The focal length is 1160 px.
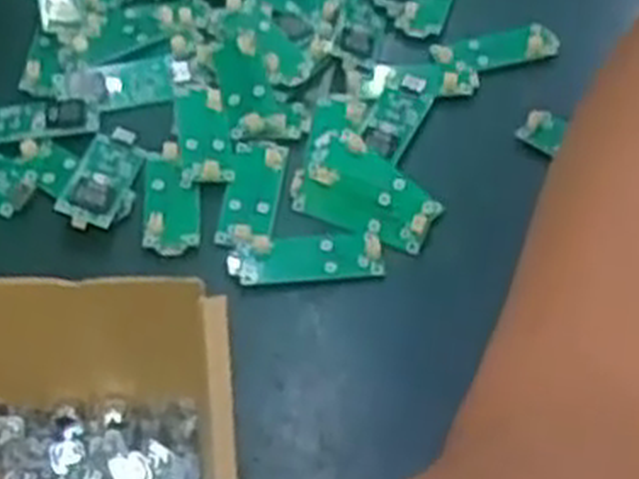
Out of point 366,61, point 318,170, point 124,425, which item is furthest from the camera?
point 366,61

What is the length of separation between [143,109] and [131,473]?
0.529 ft

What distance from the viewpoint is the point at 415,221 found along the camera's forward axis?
0.395 m

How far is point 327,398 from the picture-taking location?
1.185ft

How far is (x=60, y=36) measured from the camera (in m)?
0.461

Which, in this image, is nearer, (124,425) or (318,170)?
(124,425)

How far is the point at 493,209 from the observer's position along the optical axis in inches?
16.31

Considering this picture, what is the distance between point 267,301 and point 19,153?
11.1 cm

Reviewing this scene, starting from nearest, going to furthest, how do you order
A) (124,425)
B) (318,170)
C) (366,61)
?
(124,425), (318,170), (366,61)

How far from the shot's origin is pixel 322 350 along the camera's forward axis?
14.67 inches

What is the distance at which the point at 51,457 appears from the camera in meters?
0.332

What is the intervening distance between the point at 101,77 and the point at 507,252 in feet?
0.552

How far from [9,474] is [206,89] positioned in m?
0.175

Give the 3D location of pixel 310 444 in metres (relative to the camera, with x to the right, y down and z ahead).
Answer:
(-0.003, 0.061, 0.348)

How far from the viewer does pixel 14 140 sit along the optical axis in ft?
1.389

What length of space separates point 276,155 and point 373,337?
8.2 cm

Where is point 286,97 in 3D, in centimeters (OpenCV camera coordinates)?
(-1.3, -5.4, 44.3)

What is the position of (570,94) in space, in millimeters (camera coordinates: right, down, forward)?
(99, -57, 463)

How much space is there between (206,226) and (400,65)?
113 mm

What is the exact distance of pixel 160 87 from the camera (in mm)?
447

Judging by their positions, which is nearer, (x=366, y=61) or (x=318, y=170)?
(x=318, y=170)

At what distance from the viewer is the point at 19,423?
0.338m
